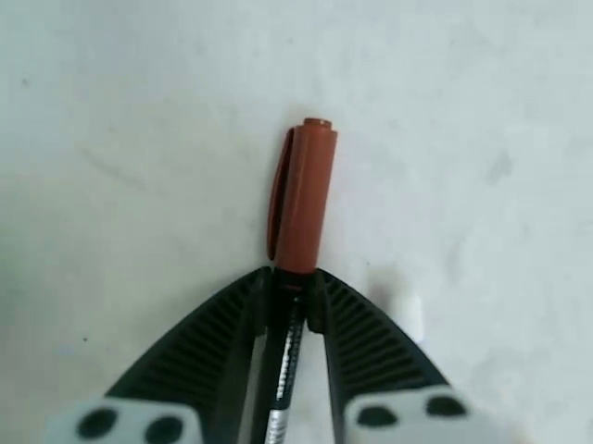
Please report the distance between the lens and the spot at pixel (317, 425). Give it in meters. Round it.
0.14 m
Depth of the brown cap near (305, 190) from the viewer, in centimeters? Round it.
13 cm
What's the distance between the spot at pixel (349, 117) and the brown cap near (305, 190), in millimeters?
27 mm
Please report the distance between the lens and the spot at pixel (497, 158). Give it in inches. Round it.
5 in
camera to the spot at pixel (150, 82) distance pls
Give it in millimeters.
129 mm
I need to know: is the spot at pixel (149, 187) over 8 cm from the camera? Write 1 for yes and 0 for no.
1
